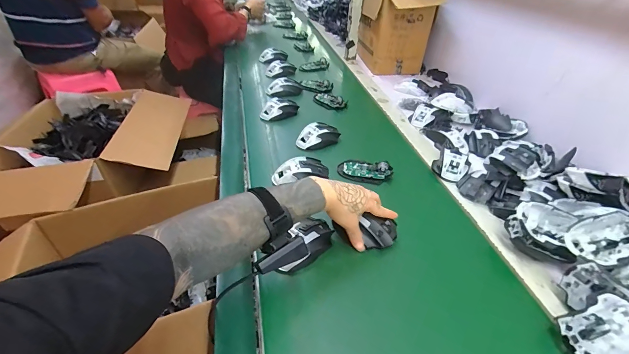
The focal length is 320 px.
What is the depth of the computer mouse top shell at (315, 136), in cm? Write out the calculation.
Endpoints: (295, 144), (338, 130)
Real size ≈ 11.0 cm
Apparent size = √((338 - 295)² + (144 - 130)²) = 45 px
Distance = focal length · real size / apparent size = 320 · 11.0 / 45 = 78.2 cm
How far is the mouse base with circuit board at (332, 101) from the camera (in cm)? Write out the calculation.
Endpoints: (312, 97), (347, 105)
Real size ≈ 10.6 cm
Apparent size = √((347 - 312)² + (105 - 97)²) = 36 px
Distance = focal length · real size / apparent size = 320 · 10.6 / 36 = 94.2 cm
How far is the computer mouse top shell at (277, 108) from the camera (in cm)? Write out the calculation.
Endpoints: (261, 110), (299, 107)
Real size ≈ 10.6 cm
Apparent size = √((299 - 261)² + (110 - 107)²) = 38 px
Distance = focal length · real size / apparent size = 320 · 10.6 / 38 = 89.3 cm
